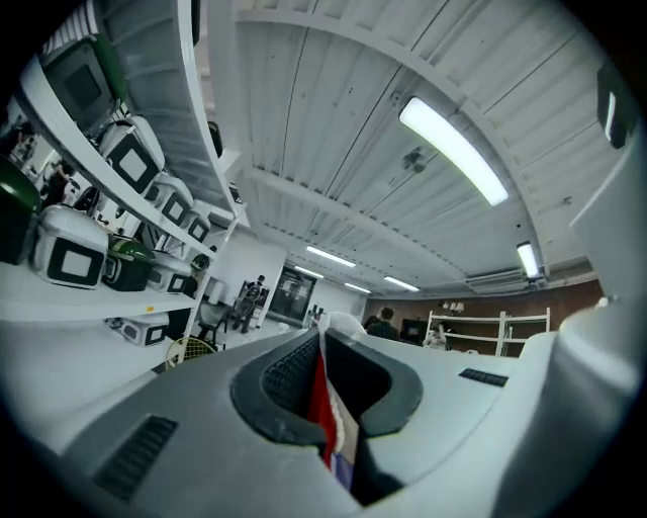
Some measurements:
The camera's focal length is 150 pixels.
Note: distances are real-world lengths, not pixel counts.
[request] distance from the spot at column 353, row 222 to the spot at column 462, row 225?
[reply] 1.72 m
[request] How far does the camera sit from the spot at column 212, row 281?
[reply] 4.24 m
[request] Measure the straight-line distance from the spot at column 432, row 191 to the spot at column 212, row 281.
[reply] 5.78 m
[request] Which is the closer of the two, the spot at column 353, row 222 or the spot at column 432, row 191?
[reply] the spot at column 432, row 191
